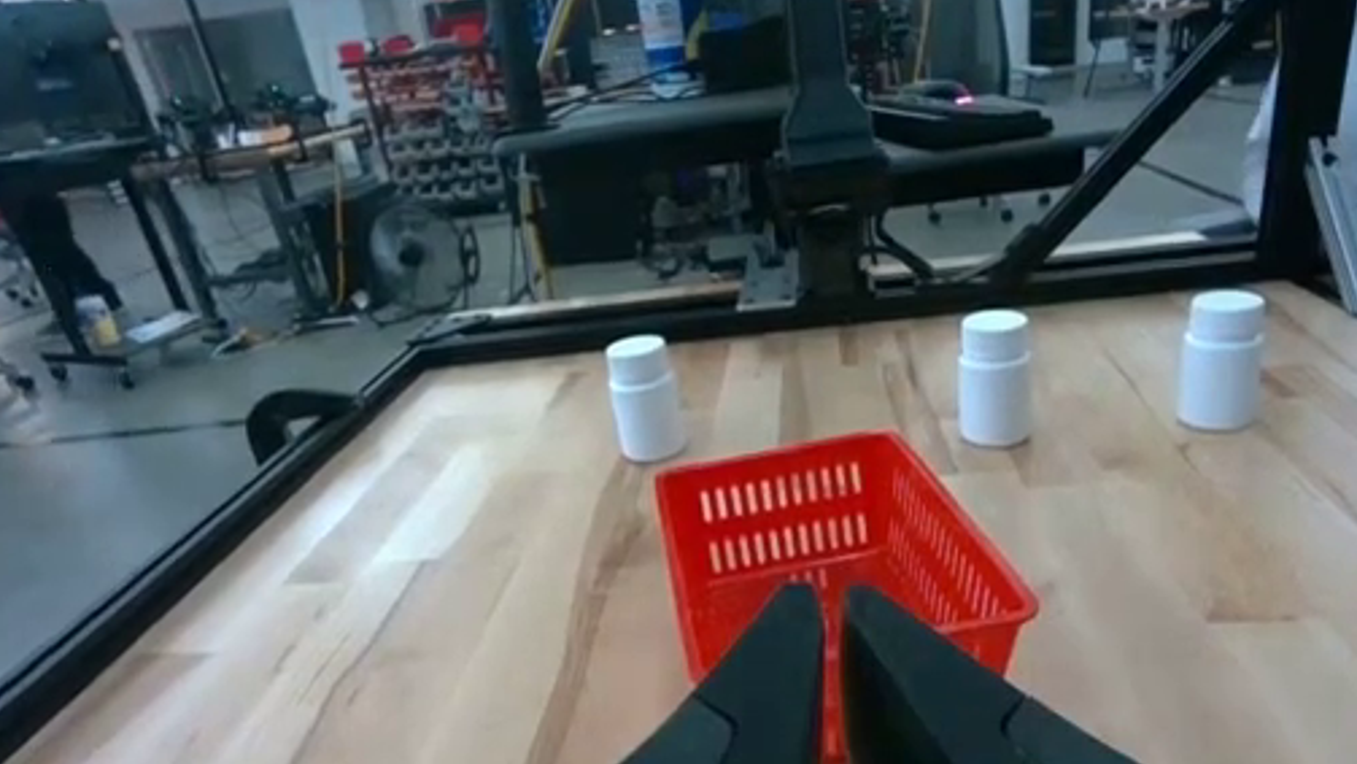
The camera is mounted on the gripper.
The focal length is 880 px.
the bottle seen at <996, 417> width across	39 millimetres
closer to viewer the red basket vs the bottle seen at <996, 417>	the red basket
the bottle seen at <996, 417> length	78 millimetres
